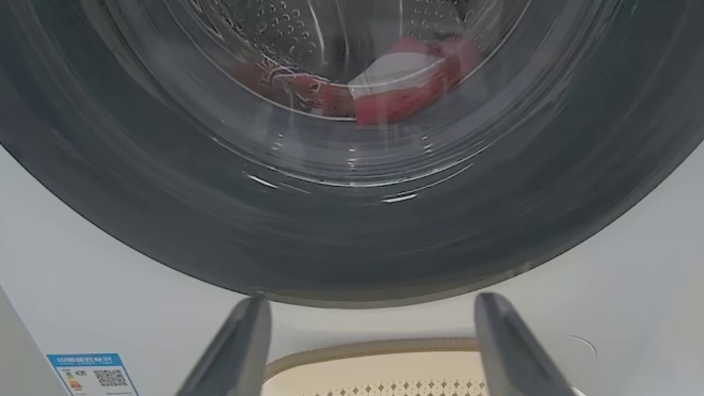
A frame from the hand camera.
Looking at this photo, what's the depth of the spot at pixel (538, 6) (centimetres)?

~34.3 cm

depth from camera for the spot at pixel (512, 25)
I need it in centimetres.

~35.1 cm

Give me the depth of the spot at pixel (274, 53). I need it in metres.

~0.389 m

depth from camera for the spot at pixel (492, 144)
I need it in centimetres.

~34.7 cm

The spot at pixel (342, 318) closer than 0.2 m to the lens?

no

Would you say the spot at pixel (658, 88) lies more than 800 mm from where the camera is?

no

